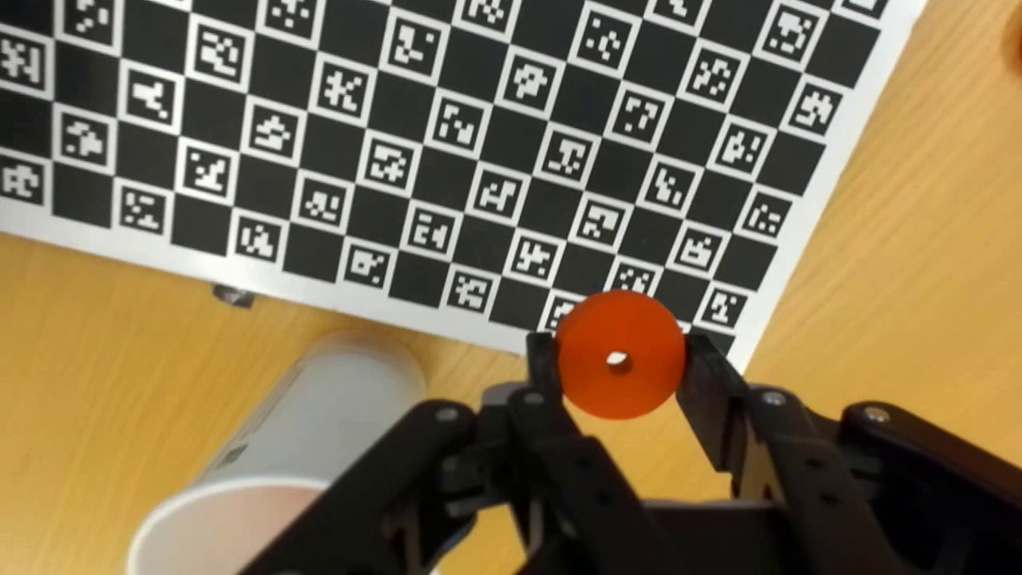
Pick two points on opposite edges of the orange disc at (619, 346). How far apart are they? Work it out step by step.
Actual span ≈ 3.7 cm
Edge pixels: (612, 291), (630, 417)
Span in pixels = sqrt((630 - 612)^2 + (417 - 291)^2) = 127 px
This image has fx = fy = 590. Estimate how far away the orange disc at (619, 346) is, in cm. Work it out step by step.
Distance from the camera = focal length * actual span / span in pixels = 590 * 3.7 / 127 = 17.2 cm
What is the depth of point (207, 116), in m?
0.20
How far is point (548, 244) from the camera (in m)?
0.22
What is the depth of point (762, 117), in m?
0.21
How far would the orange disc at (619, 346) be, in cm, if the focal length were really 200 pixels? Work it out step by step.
Distance from the camera = focal length * actual span / span in pixels = 200 * 3.7 / 127 = 5.8 cm
